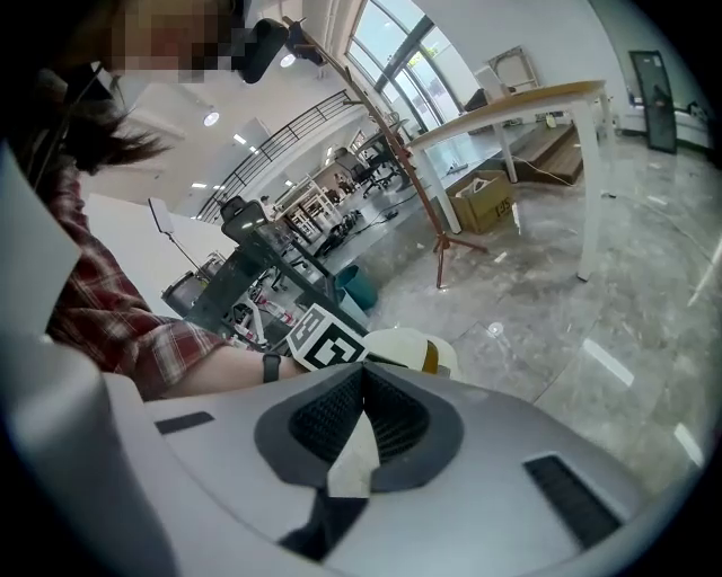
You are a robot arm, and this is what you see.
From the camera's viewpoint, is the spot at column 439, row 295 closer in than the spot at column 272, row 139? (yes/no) Yes.
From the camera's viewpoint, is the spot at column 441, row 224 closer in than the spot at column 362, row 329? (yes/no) No.
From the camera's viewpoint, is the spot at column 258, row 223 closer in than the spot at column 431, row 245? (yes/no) No.
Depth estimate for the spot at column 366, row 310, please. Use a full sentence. The distance between the lens and the spot at column 366, row 310 is 1.27 m.
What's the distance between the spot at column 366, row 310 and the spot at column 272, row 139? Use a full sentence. The vector from the spot at column 366, row 310 to the spot at column 272, row 139 has a length of 7.13 m.
